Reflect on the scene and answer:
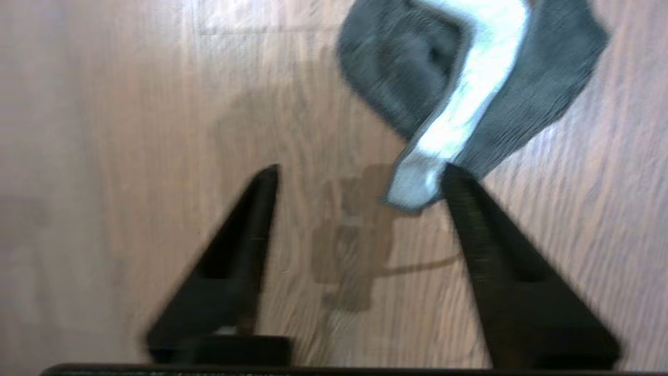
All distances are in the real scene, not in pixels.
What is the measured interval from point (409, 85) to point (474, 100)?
0.131 feet

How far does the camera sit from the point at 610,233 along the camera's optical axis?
0.786 ft

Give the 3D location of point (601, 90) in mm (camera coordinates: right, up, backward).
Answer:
(181, 63, -222)

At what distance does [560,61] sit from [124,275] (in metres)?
0.397

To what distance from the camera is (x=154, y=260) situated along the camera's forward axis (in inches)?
12.62

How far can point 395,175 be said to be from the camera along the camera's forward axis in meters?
0.240

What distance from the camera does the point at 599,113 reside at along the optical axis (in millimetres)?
225

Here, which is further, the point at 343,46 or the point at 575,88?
the point at 343,46

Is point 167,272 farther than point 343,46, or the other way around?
point 167,272

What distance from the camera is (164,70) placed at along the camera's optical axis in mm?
275

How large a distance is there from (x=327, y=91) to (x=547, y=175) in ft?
0.565

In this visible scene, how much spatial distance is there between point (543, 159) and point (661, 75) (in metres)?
0.085

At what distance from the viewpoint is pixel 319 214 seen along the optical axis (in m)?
0.277

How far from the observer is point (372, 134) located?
255 millimetres

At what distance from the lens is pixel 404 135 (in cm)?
24.2

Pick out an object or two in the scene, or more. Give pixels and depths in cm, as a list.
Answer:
- cloth (469, 84): 18.7 cm

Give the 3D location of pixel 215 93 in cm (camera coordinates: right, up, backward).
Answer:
(-9.4, 7.4, -27.1)

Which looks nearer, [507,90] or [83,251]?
[507,90]
